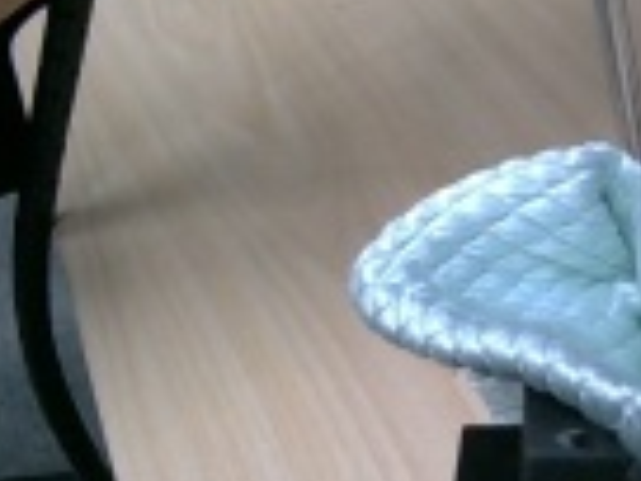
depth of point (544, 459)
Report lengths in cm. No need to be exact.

8

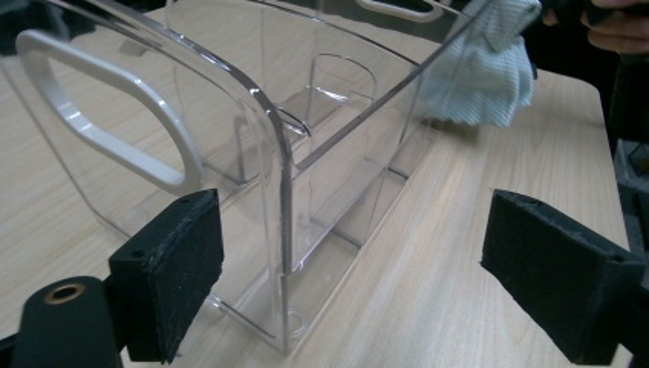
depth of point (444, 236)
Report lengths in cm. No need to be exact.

23

